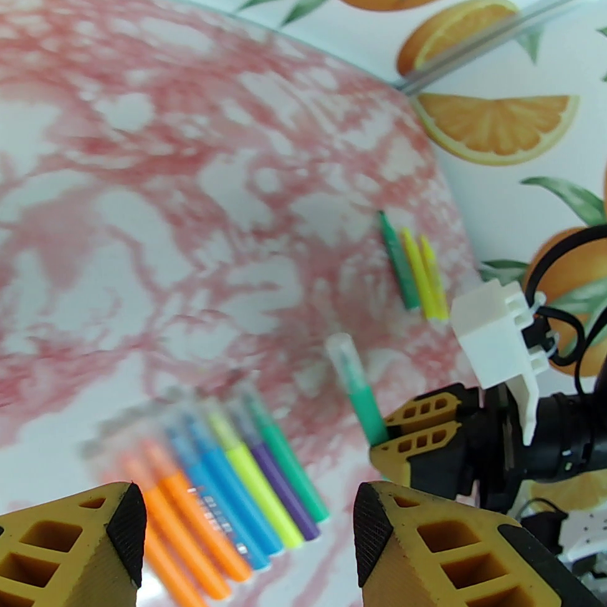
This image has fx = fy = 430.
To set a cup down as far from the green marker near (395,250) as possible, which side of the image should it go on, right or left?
left
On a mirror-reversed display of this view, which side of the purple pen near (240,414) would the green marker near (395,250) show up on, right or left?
left
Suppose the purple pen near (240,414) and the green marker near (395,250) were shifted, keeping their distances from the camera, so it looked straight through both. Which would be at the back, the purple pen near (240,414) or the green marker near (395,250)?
the green marker
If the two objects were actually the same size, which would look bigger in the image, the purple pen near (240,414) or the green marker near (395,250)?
the purple pen
